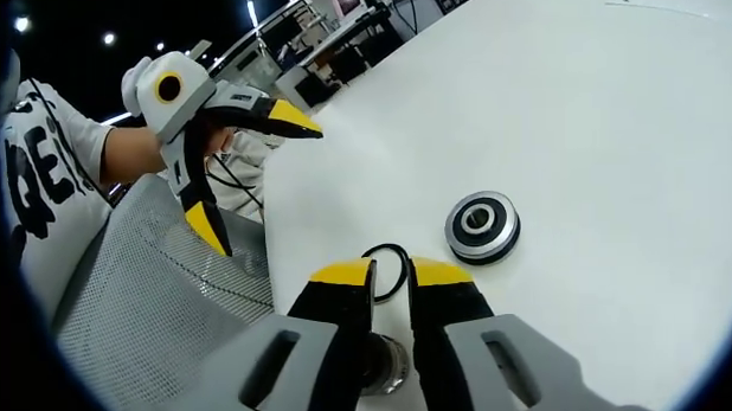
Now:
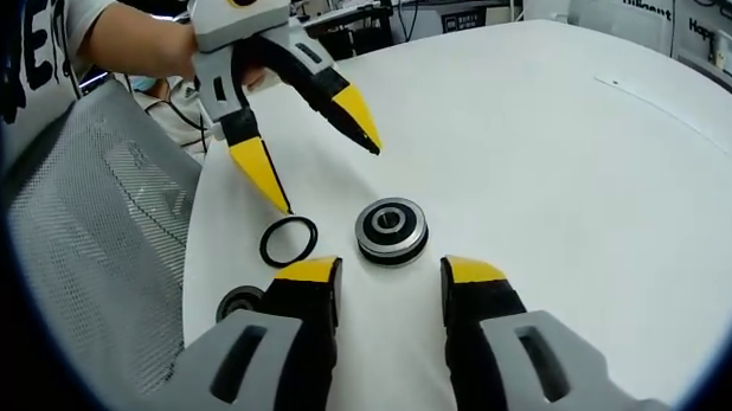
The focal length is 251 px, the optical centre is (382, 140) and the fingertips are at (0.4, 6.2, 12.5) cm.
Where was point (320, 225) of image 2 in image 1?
[406, 245]
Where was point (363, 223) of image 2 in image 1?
[452, 228]
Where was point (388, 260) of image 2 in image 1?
[488, 259]
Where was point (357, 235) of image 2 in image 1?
[449, 242]
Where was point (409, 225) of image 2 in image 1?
[499, 219]
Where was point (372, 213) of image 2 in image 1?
[459, 216]
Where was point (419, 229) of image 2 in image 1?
[511, 219]
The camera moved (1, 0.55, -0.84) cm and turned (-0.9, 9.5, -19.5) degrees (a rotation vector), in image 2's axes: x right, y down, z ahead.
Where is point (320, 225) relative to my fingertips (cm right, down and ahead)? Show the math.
Match in image 1: (406, 245)
Lens distortion: too large to triangulate
Depth by eye ≈ 17.0 cm
Right of the camera ≈ -4.5 cm
Down from the camera ≈ 6.1 cm
From the fingertips = (right, down, depth) - fingertips = (-4.5, 6.1, 17.0) - (0.4, 6.2, 12.5) = (-4.9, -0.1, 4.5) cm
Between the fingers? no
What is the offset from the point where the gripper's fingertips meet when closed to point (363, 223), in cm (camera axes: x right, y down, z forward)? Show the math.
Match in image 1: (452, 228)
Lens distortion: too large to triangulate
Depth by eye ≈ 14.4 cm
Right of the camera ≈ -1.2 cm
Down from the camera ≈ 4.9 cm
From the fingertips = (right, down, depth) - fingertips = (-1.2, 4.9, 14.4) - (0.4, 6.2, 12.5) = (-1.6, -1.3, 1.9) cm
Between the fingers? no
